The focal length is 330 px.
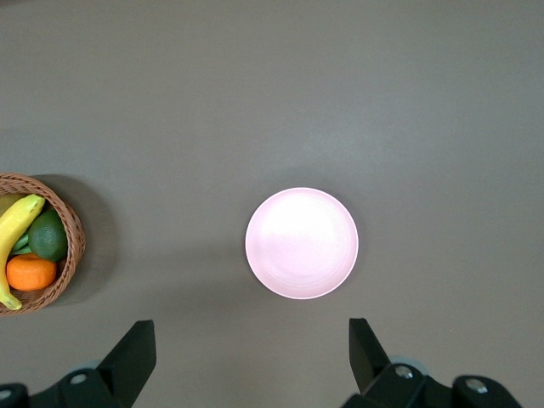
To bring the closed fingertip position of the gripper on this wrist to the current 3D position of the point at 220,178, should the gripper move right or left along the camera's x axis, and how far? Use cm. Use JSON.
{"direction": "left", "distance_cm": 8.6}

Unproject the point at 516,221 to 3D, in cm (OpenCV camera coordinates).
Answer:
(42.6, 2.8, 57.3)

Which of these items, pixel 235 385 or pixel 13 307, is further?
pixel 235 385

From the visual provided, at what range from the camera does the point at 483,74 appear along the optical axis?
563 mm

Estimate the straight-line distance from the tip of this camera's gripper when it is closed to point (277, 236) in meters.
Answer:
0.43

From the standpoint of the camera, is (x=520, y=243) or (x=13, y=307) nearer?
(x=13, y=307)

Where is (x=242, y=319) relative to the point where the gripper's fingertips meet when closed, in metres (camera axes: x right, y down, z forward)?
(-0.047, 0.151, 0.443)

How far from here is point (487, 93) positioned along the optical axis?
1.853 ft

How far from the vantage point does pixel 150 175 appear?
1.978ft

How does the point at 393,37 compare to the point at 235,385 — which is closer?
the point at 393,37

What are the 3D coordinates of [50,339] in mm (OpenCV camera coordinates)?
(-431, 259, 628)

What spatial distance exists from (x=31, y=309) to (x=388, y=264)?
624 millimetres

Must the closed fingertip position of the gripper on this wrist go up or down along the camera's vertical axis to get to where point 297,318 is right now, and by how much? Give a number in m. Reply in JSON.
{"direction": "down", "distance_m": 0.147}

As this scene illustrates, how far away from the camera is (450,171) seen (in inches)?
22.63

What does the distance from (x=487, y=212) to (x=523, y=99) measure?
204 millimetres

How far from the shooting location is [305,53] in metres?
0.58

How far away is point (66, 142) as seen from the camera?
0.61 meters

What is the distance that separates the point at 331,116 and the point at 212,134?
213mm

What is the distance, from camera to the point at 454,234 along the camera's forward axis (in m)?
0.58

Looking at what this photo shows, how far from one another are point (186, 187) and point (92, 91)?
24.9 cm

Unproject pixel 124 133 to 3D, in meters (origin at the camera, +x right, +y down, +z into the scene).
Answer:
(-0.275, -0.131, 0.601)

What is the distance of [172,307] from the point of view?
24.13 inches

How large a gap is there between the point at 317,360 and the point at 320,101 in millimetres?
471

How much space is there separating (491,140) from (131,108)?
645 mm

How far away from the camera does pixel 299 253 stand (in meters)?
0.59
